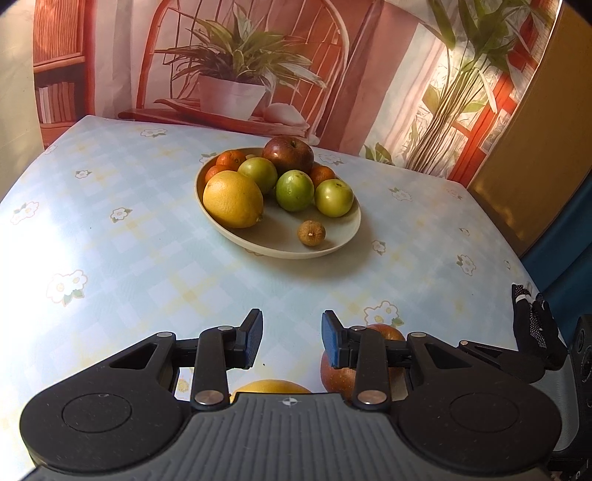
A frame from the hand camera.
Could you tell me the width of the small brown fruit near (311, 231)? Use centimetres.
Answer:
About 2.7 cm
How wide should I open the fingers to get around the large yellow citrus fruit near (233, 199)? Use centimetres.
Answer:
About 5.7 cm
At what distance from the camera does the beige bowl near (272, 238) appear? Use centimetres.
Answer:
About 28.2 cm
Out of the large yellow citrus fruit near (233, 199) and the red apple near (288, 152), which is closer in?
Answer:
The large yellow citrus fruit
